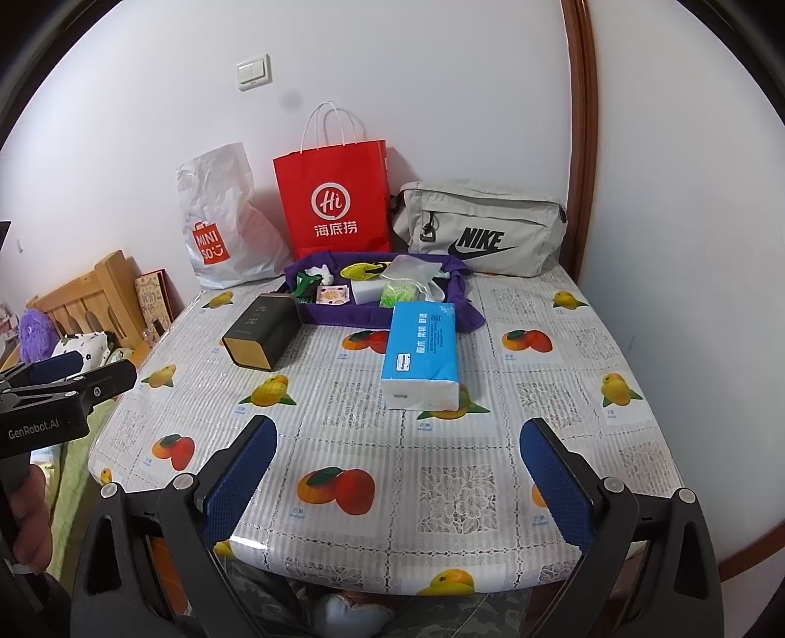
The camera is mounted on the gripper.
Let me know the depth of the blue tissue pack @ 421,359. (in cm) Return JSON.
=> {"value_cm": 34.5}
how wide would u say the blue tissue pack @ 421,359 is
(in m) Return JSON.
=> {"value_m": 0.085}
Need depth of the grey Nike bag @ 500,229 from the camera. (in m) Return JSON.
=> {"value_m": 0.560}
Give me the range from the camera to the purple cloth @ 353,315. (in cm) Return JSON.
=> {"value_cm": 48.6}
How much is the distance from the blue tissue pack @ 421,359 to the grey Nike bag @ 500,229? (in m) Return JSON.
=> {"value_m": 0.368}
